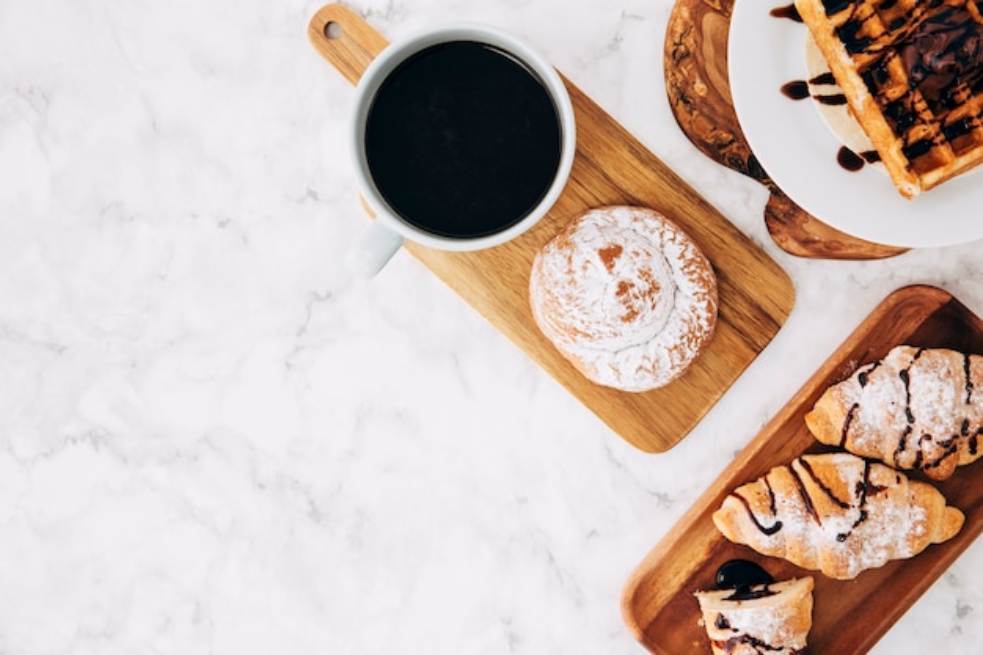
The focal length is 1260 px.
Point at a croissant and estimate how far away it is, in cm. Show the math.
Pixel: (836, 515)
Edges: (716, 512), (961, 519)
Size in pixels = √((961 - 716)² + (519 - 512)²) = 245 px
True size ≈ 11.2 cm
Depth = focal length × true size / size in pixels = 1260 × 11.2 / 245 = 57.6 cm
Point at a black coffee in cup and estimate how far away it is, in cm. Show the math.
Pixel: (462, 140)
Edges: (405, 62), (520, 220)
Size in pixels = √((520 - 405)² + (220 - 62)²) = 195 px
True size ≈ 8.3 cm
Depth = focal length × true size / size in pixels = 1260 × 8.3 / 195 = 53.6 cm
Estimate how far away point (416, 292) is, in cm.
61.7
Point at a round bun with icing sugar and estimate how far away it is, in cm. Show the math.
Pixel: (624, 297)
Edges: (553, 237), (696, 357)
Size in pixels = √((696 - 553)² + (357 - 237)²) = 187 px
True size ≈ 8.2 cm
Depth = focal length × true size / size in pixels = 1260 × 8.2 / 187 = 55.3 cm
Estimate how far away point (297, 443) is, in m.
0.629
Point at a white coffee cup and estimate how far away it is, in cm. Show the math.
Pixel: (383, 203)
Edges: (352, 269), (525, 46)
Size in pixels = √((525 - 352)² + (269 - 46)²) = 282 px
True size ≈ 11.6 cm
Depth = focal length × true size / size in pixels = 1260 × 11.6 / 282 = 51.8 cm
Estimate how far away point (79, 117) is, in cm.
62.7
